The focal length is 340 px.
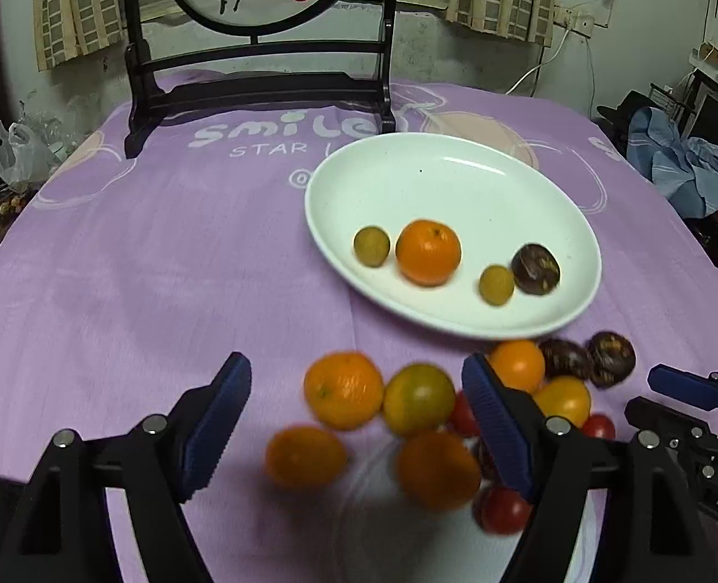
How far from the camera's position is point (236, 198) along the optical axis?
297mm

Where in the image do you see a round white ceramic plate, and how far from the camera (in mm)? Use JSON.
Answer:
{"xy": [568, 223], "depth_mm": 283}

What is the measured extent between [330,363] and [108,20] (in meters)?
1.138

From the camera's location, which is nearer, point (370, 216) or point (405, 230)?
point (405, 230)

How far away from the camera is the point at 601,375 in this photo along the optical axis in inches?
7.65

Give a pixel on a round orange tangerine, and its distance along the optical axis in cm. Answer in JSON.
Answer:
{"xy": [429, 251], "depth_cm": 21.9}

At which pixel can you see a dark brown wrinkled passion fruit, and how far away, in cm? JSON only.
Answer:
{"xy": [535, 268], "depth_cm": 23.2}

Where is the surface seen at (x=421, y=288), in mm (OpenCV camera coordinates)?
(44, -2, 240)

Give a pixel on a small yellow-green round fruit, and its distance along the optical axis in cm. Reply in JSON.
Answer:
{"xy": [371, 245], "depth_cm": 23.1}

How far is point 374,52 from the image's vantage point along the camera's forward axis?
1.179 feet

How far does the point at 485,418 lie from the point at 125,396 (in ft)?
0.663

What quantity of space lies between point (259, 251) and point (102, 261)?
144 mm

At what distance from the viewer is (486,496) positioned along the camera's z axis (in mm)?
149

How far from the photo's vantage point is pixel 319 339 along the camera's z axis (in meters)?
0.217

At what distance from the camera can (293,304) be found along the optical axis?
0.232 m

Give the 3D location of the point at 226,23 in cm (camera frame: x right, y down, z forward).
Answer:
(-17.1, -33.9, 31.6)

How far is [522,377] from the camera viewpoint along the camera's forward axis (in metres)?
0.179

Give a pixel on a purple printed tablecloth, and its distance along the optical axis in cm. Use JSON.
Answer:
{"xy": [131, 274], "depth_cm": 23.1}

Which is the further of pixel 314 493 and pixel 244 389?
pixel 314 493

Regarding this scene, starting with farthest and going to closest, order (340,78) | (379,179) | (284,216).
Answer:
(340,78)
(379,179)
(284,216)

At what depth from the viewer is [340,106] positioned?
0.430 meters

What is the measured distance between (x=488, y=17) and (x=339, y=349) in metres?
0.873
